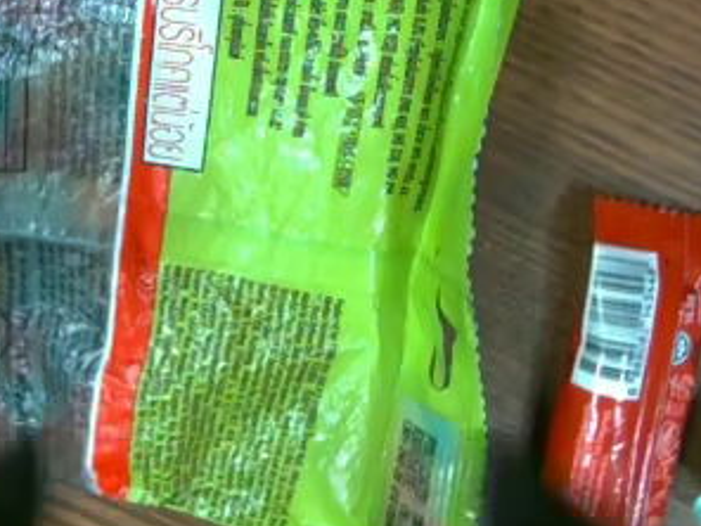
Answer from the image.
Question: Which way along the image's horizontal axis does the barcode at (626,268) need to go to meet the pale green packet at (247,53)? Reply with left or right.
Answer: Left.

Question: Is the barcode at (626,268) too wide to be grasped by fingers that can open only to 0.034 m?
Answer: No.

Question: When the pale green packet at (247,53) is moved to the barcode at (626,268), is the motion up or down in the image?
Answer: Down.

